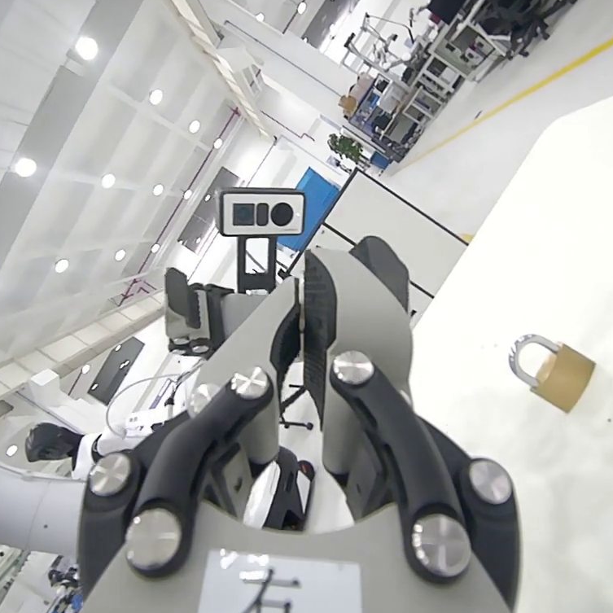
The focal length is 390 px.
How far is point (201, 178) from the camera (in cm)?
643.0
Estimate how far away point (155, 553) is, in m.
0.055
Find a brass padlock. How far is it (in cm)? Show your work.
Location: (566, 371)
Endpoints: (534, 393), (562, 343)
Apparent size = √((562 - 534)² + (393 - 343)²) = 57 px
True size ≈ 4.3 cm
Depth = focal length · true size / apparent size = 390 · 4.3 / 57 = 29.4 cm
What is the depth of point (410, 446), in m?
0.072
